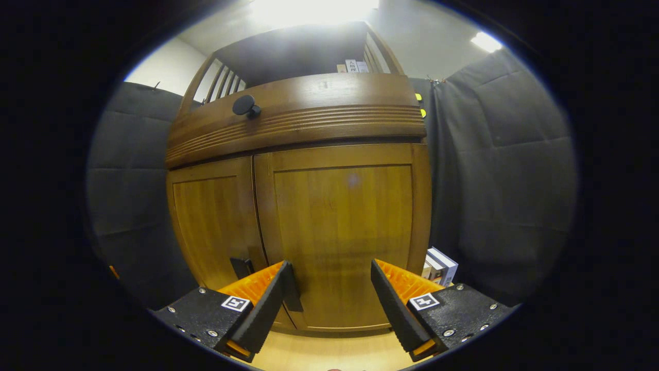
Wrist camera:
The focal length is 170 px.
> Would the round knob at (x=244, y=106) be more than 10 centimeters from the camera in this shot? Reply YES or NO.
YES
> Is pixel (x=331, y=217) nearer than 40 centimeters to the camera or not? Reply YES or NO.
YES
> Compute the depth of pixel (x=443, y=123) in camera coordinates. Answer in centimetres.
76.4 centimeters
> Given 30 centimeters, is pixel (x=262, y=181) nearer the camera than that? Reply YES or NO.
YES
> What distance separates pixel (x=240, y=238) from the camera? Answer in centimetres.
25.8 centimeters
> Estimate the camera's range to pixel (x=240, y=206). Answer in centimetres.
25.2 centimeters
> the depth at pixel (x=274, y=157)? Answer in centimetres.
24.1 centimeters
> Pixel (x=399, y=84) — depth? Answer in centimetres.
21.5 centimeters
